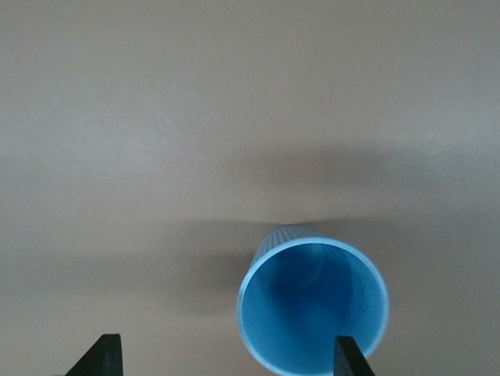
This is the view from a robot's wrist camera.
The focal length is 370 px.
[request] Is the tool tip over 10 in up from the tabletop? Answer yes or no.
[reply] No.
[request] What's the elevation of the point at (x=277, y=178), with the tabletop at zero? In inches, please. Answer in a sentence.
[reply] Its height is 0.0 in.
